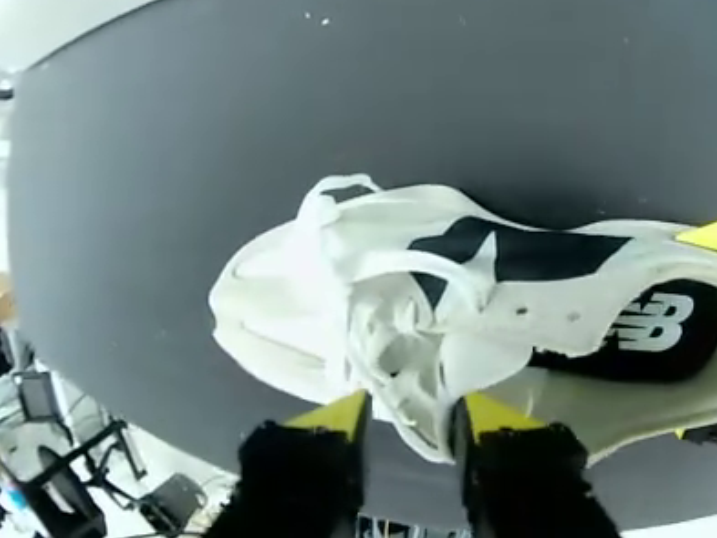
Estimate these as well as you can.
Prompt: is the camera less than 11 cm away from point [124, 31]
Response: no

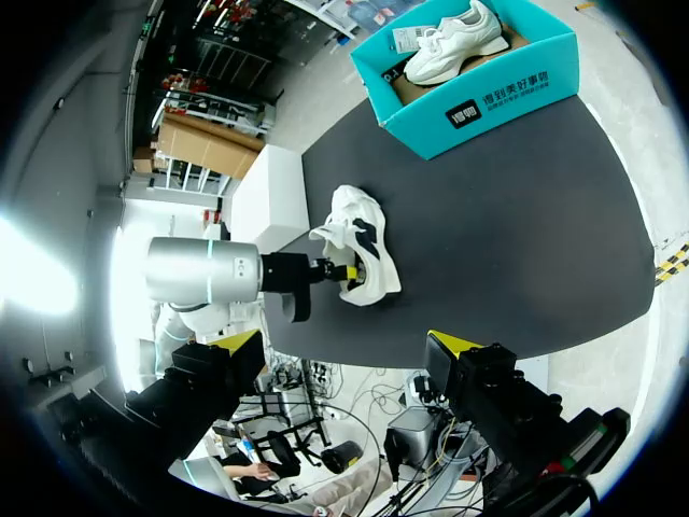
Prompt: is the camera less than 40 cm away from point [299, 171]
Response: no

